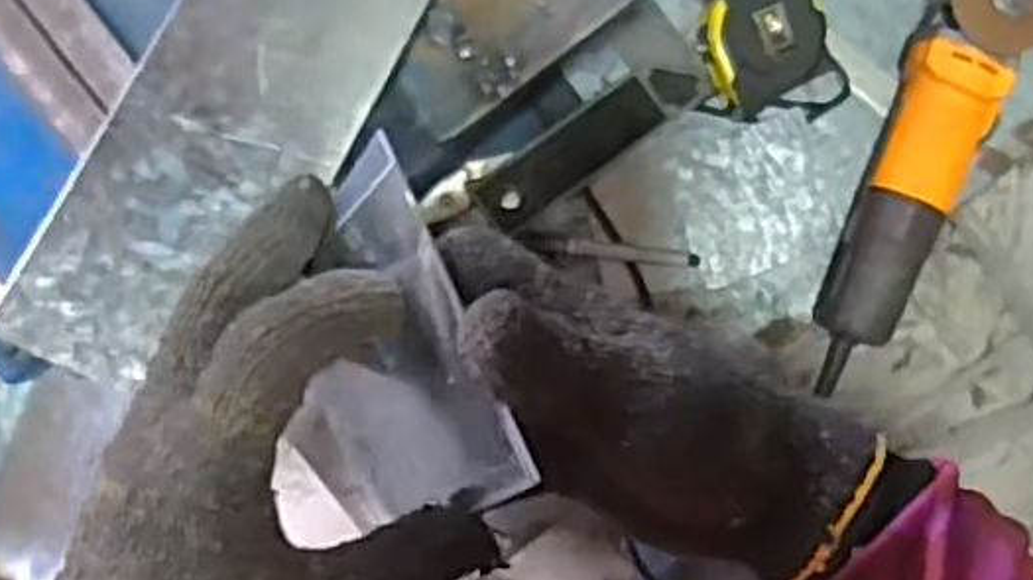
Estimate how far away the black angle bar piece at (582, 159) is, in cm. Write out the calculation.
Opposite edges: (476, 204), (667, 73)
Actual size: about 16.0 cm
Apparent size = sqrt((667 - 476)^2 + (204 - 73)^2) = 232 px
Focal length: about 1120 px
Depth = focal length * actual size / apparent size = 1120 * 16.0 / 232 = 77.2 cm
